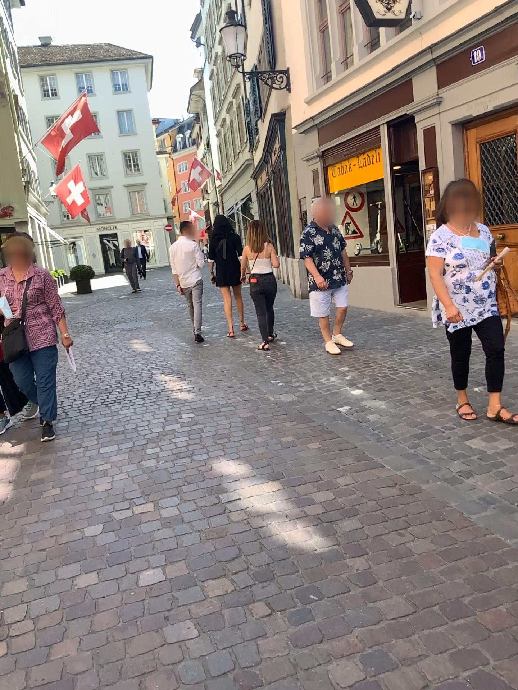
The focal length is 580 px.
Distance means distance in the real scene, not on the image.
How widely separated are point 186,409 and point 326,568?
8.66 feet

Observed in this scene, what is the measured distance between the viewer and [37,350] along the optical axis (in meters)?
4.35

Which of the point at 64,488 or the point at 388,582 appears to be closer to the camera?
the point at 388,582

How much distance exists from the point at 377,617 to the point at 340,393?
2903mm

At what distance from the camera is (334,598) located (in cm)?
212

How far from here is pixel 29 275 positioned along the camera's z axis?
14.1 feet

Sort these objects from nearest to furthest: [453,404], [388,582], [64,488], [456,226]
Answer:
[388,582]
[64,488]
[456,226]
[453,404]

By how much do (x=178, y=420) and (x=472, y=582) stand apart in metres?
2.77

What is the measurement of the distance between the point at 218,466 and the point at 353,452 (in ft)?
2.71

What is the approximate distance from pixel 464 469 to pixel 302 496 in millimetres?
904

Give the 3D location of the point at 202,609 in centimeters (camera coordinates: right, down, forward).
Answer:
(-21, 98, 213)

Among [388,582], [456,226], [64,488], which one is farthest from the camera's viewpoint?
[456,226]

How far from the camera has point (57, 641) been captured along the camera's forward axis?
6.70 ft

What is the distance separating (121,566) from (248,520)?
624 mm

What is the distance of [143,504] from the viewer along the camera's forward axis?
3045 mm

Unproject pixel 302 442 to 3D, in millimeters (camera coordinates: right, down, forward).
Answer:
(278, 654, 3811)

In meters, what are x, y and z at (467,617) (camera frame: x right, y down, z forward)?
(0.70, 0.93, 1.96)

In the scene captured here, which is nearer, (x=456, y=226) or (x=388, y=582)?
(x=388, y=582)

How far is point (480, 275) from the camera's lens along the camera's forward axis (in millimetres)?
3637

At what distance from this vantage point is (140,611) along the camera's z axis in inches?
84.7

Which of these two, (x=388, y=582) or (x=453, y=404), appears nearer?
(x=388, y=582)

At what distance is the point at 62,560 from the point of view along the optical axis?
101 inches

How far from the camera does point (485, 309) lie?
12.1ft
